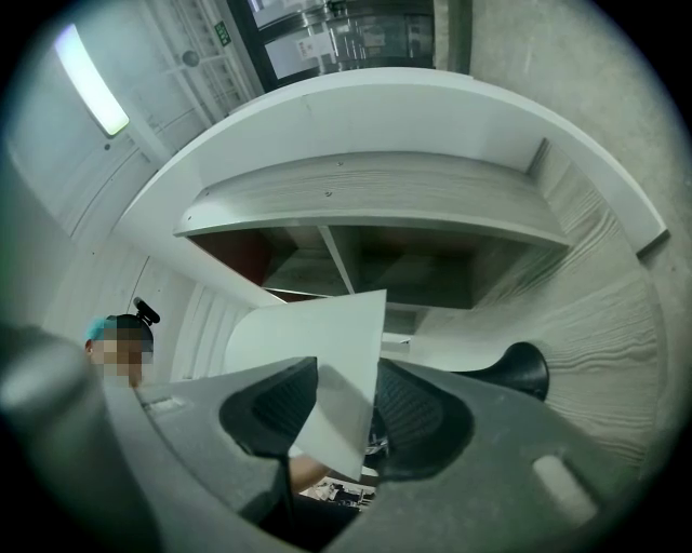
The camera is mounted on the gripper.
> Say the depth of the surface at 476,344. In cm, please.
26.8 cm
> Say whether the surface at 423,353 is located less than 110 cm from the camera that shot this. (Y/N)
Y
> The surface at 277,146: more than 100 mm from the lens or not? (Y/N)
Y
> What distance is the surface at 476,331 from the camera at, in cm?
27.6 cm
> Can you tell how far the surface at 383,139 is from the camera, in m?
0.169 m
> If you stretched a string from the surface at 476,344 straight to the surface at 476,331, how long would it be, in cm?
2.7 cm
